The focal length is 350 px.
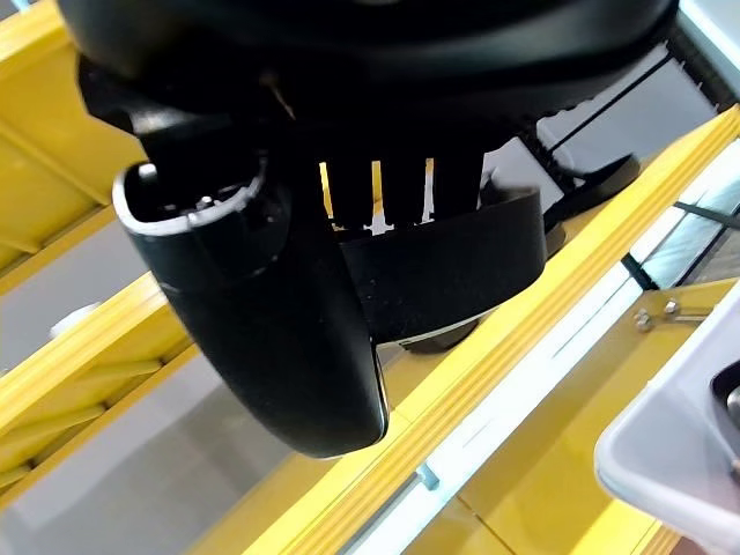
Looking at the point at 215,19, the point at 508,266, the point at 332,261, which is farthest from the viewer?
the point at 508,266

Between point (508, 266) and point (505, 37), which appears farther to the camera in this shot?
point (508, 266)

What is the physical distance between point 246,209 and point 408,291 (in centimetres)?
4.3

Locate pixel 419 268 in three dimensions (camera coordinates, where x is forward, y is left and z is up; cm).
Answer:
(8.4, -1.2, 0.4)

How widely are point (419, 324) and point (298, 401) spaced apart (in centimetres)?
3.4

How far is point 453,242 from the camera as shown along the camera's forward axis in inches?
3.43

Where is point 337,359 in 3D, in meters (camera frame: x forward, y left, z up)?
(0.071, 0.007, -0.015)

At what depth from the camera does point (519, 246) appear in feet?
0.308

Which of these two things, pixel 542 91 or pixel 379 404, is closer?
pixel 542 91

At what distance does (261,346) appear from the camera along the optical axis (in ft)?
0.211

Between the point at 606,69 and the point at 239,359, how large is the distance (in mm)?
75

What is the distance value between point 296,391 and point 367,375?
0.64 inches

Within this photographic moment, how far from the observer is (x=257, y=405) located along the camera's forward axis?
74mm

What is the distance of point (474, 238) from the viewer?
8.9cm

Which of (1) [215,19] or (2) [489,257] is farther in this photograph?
(2) [489,257]

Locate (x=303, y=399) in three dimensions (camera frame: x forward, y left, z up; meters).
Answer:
(0.073, 0.014, -0.023)

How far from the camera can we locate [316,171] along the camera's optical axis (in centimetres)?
6.6

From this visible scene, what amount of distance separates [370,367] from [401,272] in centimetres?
2.3

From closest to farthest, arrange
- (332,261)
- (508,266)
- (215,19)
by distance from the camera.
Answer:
(215,19) < (332,261) < (508,266)

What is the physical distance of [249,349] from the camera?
6.4 centimetres

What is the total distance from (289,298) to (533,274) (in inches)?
2.81

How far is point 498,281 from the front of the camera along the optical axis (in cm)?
9.3

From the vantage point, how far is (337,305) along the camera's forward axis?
0.068 meters
